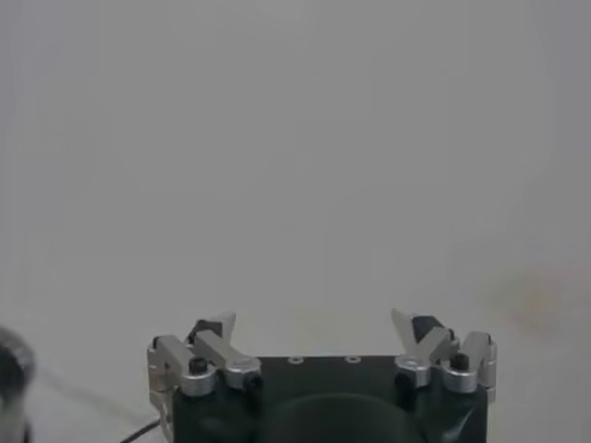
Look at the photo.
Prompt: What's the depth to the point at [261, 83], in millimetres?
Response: 528 mm

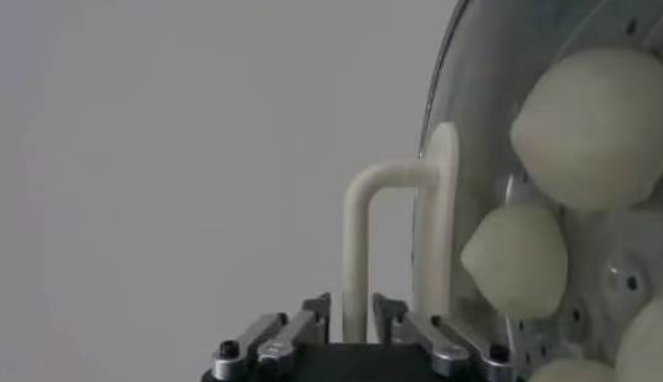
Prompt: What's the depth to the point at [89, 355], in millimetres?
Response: 569 mm

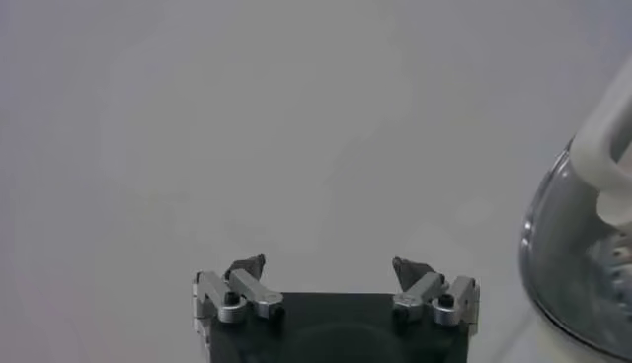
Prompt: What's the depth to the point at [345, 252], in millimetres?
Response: 604 mm

